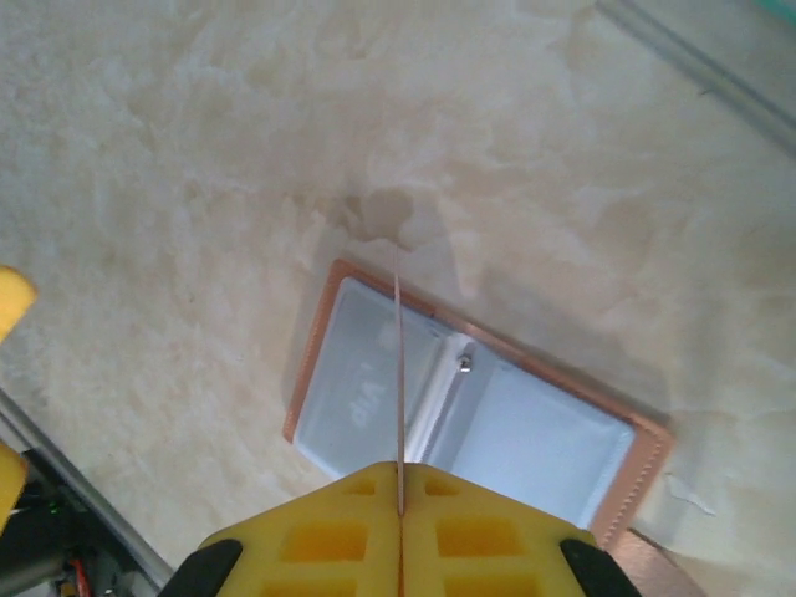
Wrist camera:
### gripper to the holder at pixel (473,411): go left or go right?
Right for the holder at pixel (473,411).

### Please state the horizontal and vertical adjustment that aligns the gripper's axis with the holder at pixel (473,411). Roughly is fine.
It's 1 in to the right and 2 in down in the gripper's frame.

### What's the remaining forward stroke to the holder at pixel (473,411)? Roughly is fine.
About 3 in along the axis.

